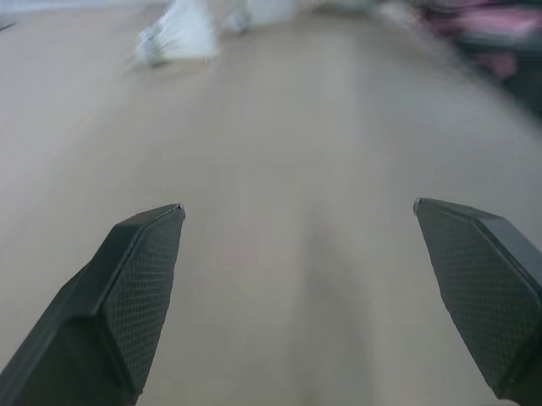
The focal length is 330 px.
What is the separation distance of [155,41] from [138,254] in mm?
308

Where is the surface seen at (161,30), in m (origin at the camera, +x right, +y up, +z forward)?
(-0.105, 0.164, 0.311)

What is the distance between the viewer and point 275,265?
0.491 ft

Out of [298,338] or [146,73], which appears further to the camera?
[146,73]

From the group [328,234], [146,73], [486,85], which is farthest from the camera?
[146,73]

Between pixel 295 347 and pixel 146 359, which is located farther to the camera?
pixel 295 347

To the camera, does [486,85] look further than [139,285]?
Yes

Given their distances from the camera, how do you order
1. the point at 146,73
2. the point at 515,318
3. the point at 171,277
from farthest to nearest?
1. the point at 146,73
2. the point at 171,277
3. the point at 515,318

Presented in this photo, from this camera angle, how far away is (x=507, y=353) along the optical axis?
6.2cm

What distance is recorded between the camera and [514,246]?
64 millimetres

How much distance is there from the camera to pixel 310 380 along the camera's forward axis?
4.38 inches

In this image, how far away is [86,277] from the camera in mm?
61

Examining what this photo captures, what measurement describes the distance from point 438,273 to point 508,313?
0.028 meters

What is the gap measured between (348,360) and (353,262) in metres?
0.043

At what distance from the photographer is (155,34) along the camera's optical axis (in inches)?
12.24

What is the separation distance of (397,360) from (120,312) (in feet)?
0.304

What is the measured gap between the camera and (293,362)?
0.381 feet

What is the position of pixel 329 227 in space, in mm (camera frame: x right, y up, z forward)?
(29, -12, 165)

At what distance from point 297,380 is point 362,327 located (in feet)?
0.102

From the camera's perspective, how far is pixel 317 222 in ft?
0.553

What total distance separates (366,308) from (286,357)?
0.036m

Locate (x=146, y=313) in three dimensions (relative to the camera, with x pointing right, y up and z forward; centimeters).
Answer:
(-2.7, -2.4, 7.0)

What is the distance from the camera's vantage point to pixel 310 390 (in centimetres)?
10.8
